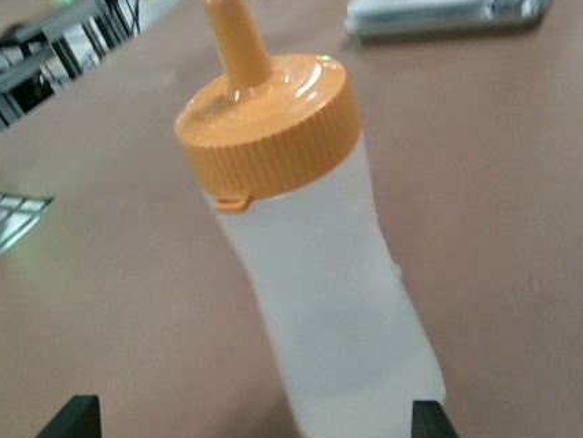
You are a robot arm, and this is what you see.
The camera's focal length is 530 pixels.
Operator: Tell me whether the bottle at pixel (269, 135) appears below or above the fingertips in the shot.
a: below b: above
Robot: b
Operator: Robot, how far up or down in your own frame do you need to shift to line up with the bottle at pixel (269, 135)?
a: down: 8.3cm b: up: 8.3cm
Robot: b
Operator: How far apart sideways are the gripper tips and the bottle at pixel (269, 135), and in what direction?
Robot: Right: 0.4cm.
